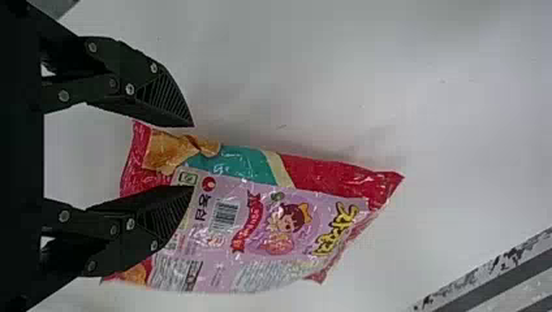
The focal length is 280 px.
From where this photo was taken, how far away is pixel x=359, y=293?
Approximately 43.5 centimeters.
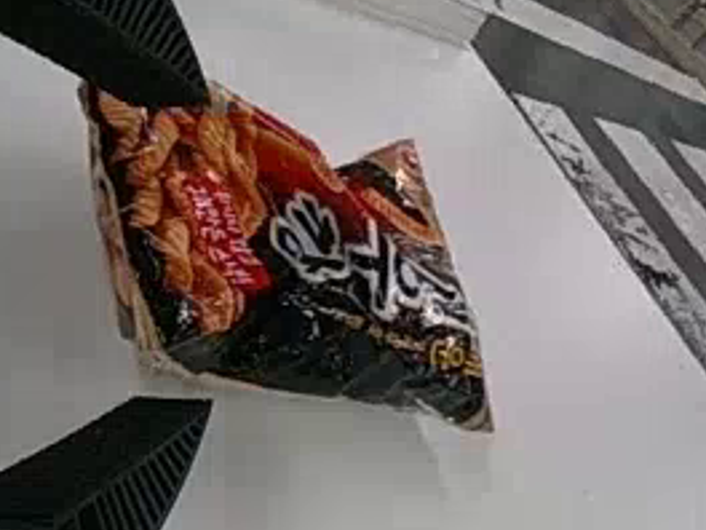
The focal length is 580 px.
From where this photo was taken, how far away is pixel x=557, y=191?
Approximately 53.0 centimeters.
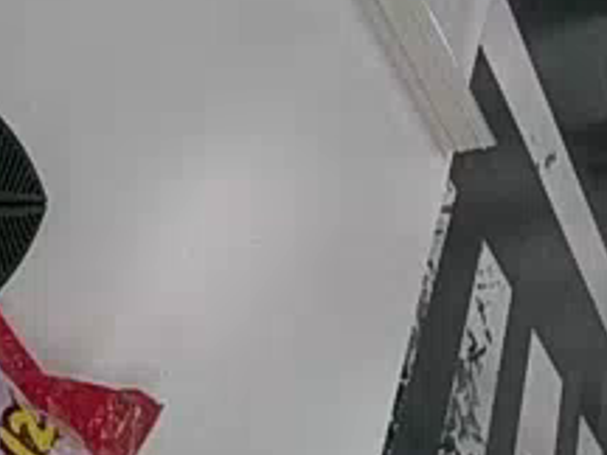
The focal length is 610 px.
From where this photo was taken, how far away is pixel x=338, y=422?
Approximately 40.8 centimeters.
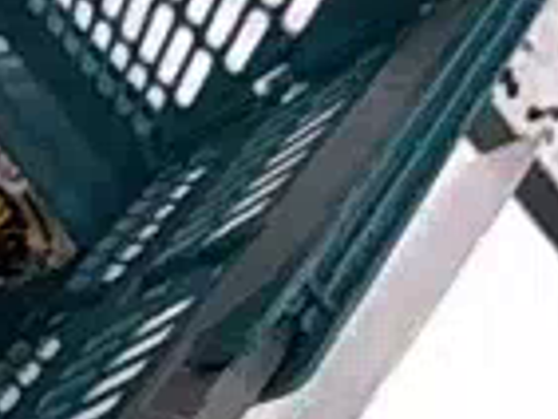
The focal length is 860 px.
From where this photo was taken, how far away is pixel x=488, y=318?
Approximately 41.0 centimeters.
